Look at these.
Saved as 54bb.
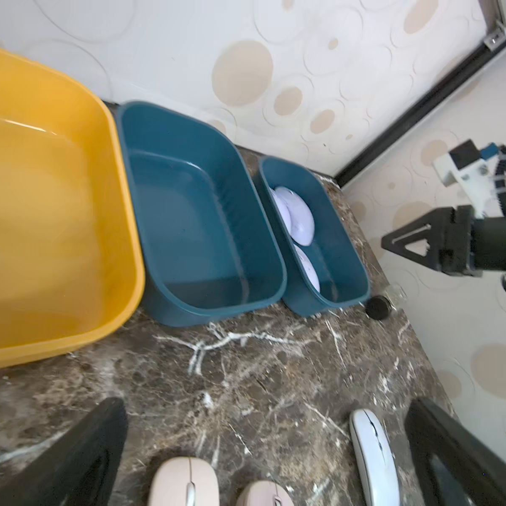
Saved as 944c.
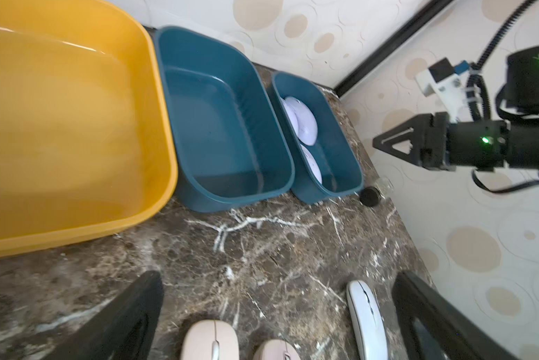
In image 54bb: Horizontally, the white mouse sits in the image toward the right.
